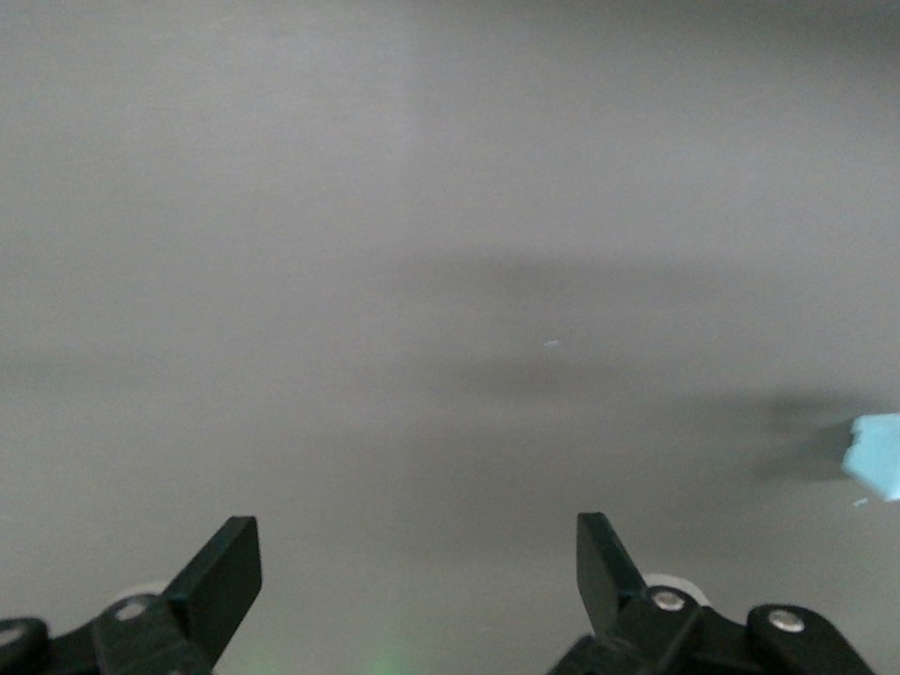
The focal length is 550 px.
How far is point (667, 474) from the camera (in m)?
0.564
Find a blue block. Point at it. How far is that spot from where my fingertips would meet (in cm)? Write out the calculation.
Where the fingertips would meet: at (420, 549), depth ≈ 16.4 cm
Blue block: at (873, 456), depth ≈ 55.3 cm
Ahead = object depth - fingertip depth = 55.3 - 16.4 = 38.9 cm
Right of the fingertips ≈ 44.0 cm
Down from the fingertips ≈ 5.3 cm
Total distance = sqrt(ahead^2 + right^2 + down^2) = sqrt(38.9^2 + 44.0^2 + 5.3^2) = 59.0 cm
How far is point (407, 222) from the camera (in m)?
0.460
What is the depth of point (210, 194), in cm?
44.0
